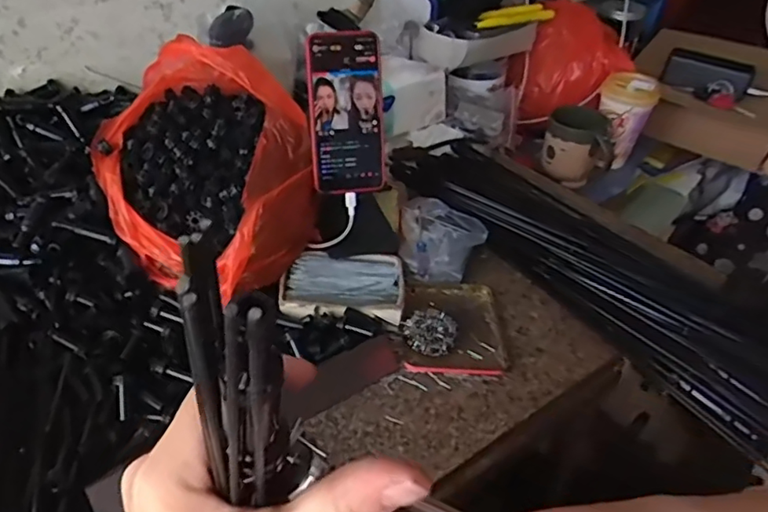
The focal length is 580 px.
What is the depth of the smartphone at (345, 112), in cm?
60.4
